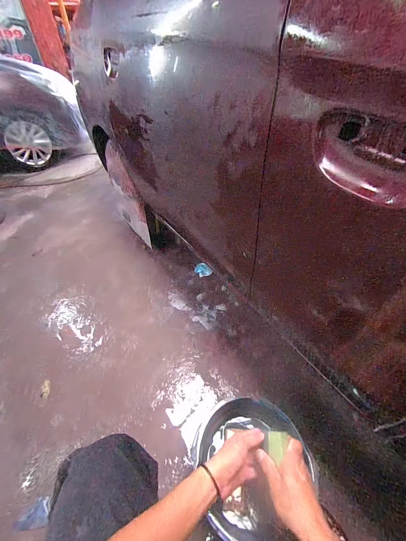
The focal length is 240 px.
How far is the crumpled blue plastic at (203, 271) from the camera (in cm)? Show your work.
Endpoints: (197, 264), (208, 276)
True size ≈ 9.1 cm
Size in the image = √((208 − 197)² + (276 − 264)²) = 16 px
Depth = focal length × true size ÷ size in the image = 240 × 9.1 ÷ 16 = 136.5 cm
